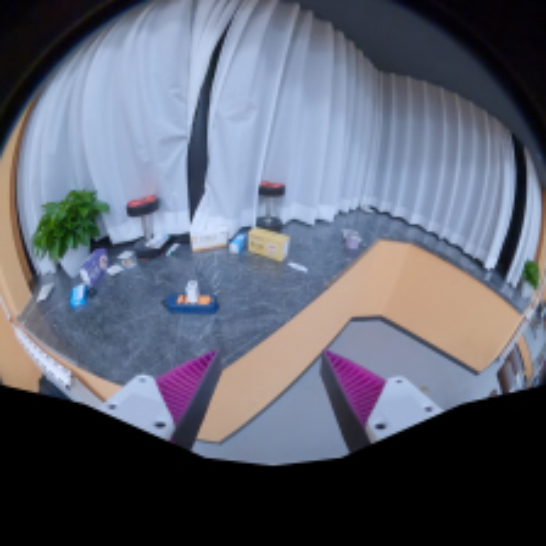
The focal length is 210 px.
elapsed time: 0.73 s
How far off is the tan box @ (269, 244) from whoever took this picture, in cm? approx. 91.8 centimeters
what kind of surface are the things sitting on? a dark grey, marble-look surface
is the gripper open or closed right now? the gripper is open.
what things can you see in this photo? i can see a toy boat, a leafy green plant, some boxes, two red-topped objects like stools, and white curtains.
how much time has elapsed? 0.73 seconds have elapsed.
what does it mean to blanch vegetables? boil briefly, then chill in ice water
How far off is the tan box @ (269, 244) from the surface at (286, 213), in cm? approx. 42.0 centimeters
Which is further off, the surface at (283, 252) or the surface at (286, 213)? the surface at (286, 213)
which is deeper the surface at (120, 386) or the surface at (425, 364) the surface at (425, 364)
